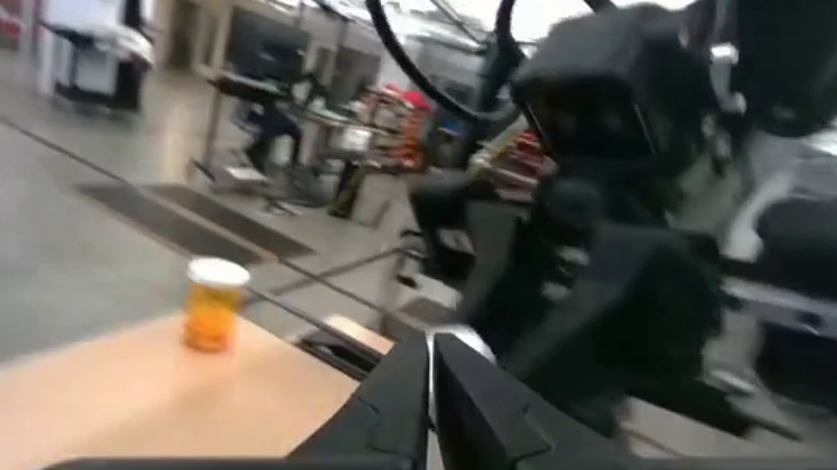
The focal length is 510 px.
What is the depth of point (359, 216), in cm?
477.0
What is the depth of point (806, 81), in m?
0.186
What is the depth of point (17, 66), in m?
5.084
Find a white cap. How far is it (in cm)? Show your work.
Location: (213, 270)
Edges: (189, 272), (249, 272)
Apparent size = 249 - 189 = 60 px
True size ~ 4.7 cm
Distance = focal length * true size / apparent size = 510 * 4.7 / 60 = 40.0 cm
